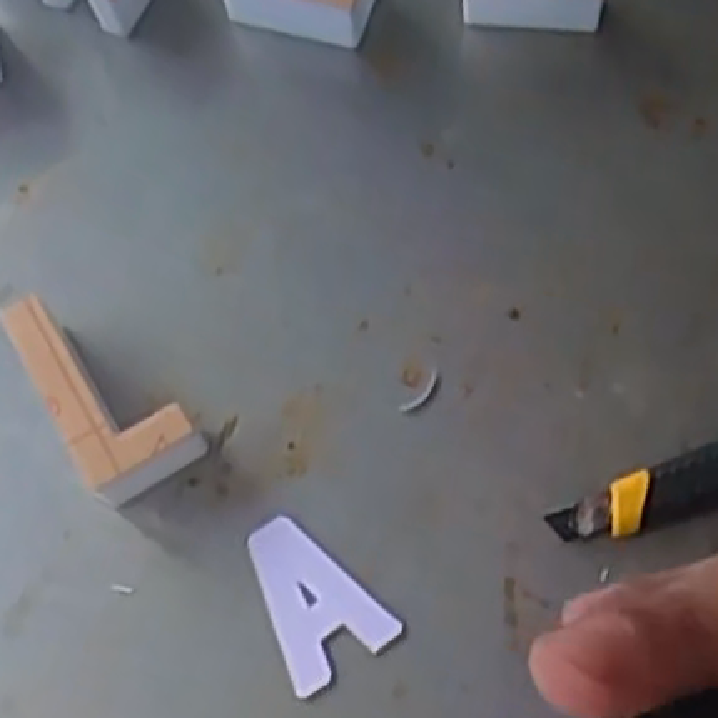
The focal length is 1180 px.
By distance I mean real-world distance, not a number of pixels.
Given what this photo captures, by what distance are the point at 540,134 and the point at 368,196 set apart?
0.360ft

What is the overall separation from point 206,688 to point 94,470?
0.119 m

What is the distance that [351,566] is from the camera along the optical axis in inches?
24.08

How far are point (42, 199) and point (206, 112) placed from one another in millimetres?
106

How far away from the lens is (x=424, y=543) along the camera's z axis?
2.012 ft

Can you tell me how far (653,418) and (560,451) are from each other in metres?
0.055

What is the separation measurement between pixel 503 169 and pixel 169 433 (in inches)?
9.51

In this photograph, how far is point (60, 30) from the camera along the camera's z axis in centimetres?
75.3

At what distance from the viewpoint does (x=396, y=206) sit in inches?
26.77

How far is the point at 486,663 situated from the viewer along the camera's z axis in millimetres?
592

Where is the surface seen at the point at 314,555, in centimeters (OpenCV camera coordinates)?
(-2.0, 9.8, 61.5)

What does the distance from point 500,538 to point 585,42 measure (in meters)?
0.314

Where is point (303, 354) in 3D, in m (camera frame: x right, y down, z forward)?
(-0.029, -0.003, 0.655)

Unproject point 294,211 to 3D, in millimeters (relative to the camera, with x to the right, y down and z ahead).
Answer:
(-36, -86, 686)

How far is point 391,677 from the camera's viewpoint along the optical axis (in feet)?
1.948

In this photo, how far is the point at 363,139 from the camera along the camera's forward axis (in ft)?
2.289

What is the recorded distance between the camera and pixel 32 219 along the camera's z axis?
0.702m

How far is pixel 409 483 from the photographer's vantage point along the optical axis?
24.56 inches
